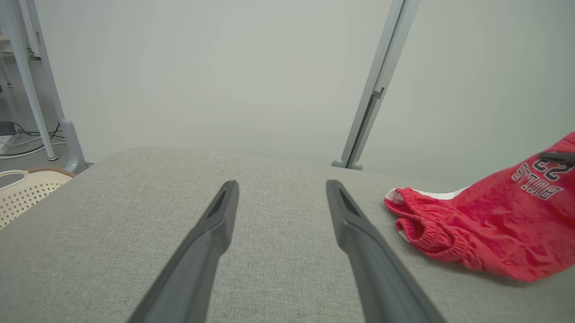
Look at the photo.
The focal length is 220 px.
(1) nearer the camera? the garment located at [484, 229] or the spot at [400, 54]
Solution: The garment located at [484, 229].
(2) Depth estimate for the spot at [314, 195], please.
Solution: 346 millimeters.
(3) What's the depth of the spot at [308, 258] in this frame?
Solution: 240 millimeters.
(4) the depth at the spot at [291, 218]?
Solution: 291 millimeters.
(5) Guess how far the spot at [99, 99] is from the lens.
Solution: 701 millimeters.
